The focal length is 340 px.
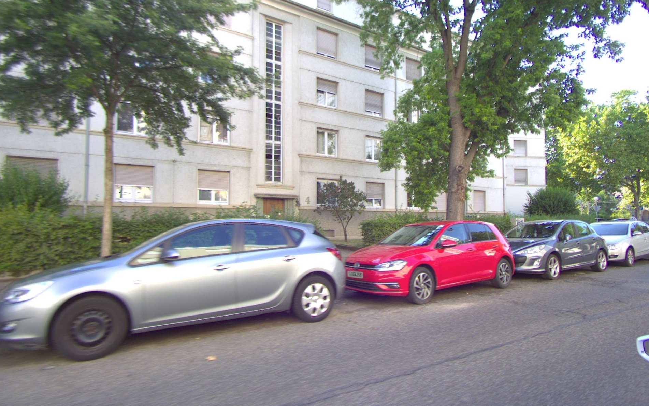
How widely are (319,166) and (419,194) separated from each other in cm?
676

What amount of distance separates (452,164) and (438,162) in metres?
2.24

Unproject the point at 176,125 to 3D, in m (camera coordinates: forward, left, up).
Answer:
(9.14, 4.00, 2.02)

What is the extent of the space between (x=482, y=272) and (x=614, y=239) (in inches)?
286

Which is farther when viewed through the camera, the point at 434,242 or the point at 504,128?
the point at 504,128

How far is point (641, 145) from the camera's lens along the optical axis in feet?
129

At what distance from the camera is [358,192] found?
18.0 metres

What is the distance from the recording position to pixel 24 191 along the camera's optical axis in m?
10.1

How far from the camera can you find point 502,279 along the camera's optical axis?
7211 millimetres

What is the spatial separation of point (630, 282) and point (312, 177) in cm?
1520

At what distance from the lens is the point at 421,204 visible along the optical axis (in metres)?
16.3

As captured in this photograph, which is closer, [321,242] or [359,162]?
[321,242]

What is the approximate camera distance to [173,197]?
16328 mm

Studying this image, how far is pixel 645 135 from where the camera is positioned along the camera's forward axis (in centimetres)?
3981

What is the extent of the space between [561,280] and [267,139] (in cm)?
1543

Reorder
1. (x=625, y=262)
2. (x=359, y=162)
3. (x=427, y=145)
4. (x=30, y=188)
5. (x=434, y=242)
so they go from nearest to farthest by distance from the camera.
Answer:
(x=434, y=242) < (x=30, y=188) < (x=625, y=262) < (x=427, y=145) < (x=359, y=162)

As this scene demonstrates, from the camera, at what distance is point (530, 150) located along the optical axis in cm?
3684

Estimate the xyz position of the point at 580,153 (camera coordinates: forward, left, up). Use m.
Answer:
(42.40, -32.52, 6.03)

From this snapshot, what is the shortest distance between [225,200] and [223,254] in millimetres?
13998

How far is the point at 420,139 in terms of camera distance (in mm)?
14197

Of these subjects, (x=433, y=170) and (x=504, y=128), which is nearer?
(x=504, y=128)

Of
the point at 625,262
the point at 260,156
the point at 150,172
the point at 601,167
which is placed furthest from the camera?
the point at 601,167

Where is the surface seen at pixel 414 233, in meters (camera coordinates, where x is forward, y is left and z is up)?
(8.01, -2.15, -0.69)
